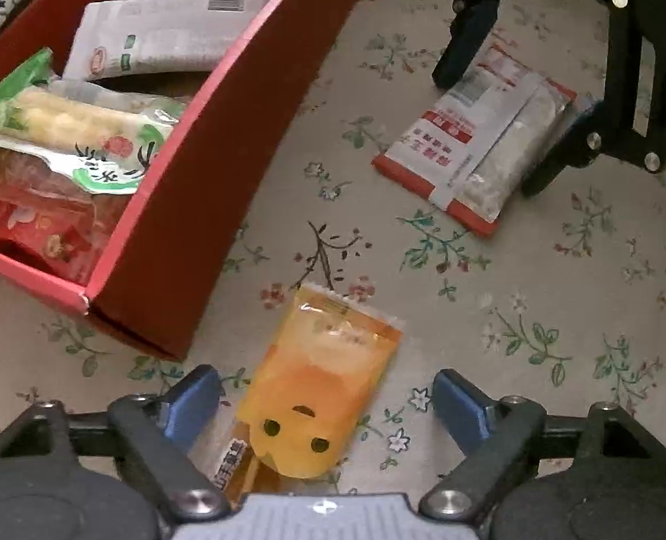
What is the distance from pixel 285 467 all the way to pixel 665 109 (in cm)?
19.1

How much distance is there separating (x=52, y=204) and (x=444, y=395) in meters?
0.170

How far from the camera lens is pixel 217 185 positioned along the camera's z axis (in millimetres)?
143

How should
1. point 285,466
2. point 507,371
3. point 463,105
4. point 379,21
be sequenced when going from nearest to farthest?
point 285,466, point 507,371, point 463,105, point 379,21

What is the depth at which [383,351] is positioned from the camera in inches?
6.18

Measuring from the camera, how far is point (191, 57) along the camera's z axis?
0.192m

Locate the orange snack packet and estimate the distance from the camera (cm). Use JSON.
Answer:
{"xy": [317, 394], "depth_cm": 14.7}

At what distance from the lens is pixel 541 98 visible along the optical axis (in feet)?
0.674

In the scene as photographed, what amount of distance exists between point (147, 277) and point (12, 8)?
0.219 meters

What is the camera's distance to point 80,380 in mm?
153

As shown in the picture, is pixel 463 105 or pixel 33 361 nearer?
pixel 33 361

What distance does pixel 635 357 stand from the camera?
0.544 feet

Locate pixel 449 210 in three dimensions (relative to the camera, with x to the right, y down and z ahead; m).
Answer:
(0.052, -0.026, 0.182)

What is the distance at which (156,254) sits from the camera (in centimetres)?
11.6

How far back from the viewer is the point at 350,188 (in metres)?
0.188

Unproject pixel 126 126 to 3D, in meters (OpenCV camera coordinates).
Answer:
(-0.084, -0.059, 0.151)

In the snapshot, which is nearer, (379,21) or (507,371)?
(507,371)

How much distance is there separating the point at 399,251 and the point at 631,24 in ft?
0.458
